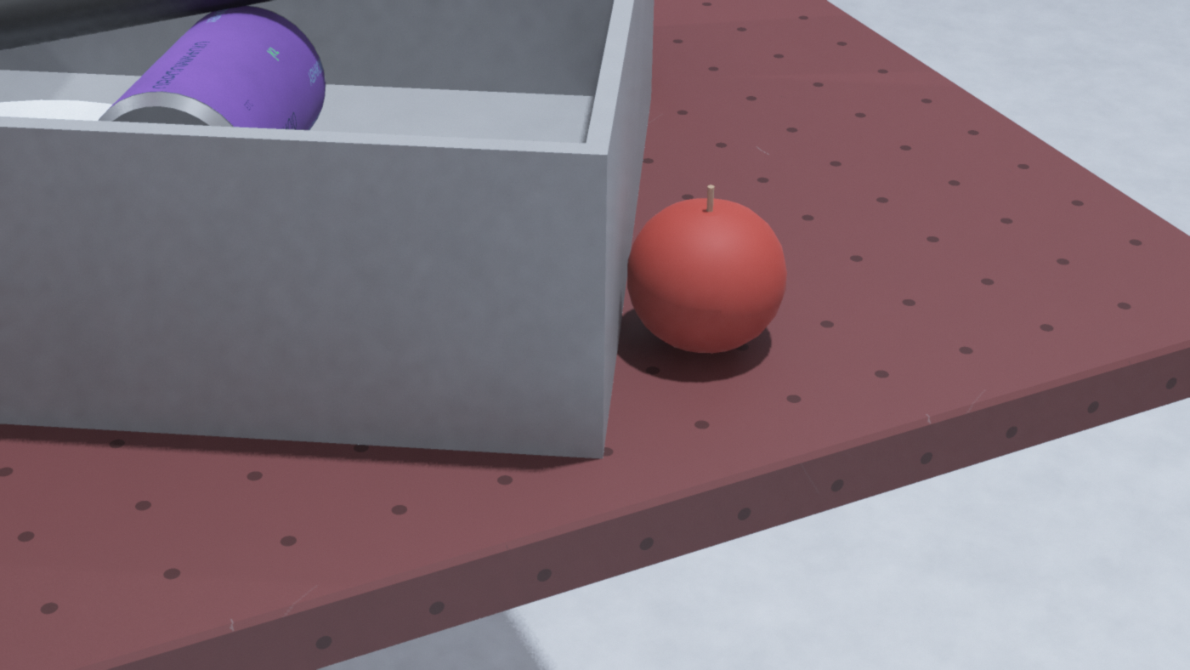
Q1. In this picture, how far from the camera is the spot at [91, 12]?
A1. The spot at [91, 12] lies at roughly 0.731 meters from the camera.

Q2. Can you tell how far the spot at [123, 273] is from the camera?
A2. In this image, the depth of the spot at [123, 273] is roughly 0.593 meters.

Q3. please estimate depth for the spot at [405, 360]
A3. The photo places the spot at [405, 360] at a depth of 0.603 meters.

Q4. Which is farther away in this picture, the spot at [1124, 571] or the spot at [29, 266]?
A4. Between the spot at [1124, 571] and the spot at [29, 266], the one lying at greater depth is the spot at [1124, 571].

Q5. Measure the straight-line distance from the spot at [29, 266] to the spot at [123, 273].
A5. Measured in 3D, the distance from the spot at [29, 266] to the spot at [123, 273] is 0.033 meters.

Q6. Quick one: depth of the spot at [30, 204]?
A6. The spot at [30, 204] is at a depth of 0.581 meters.

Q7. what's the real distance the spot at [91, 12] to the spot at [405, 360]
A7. Between the spot at [91, 12] and the spot at [405, 360], the distance is 0.241 meters.

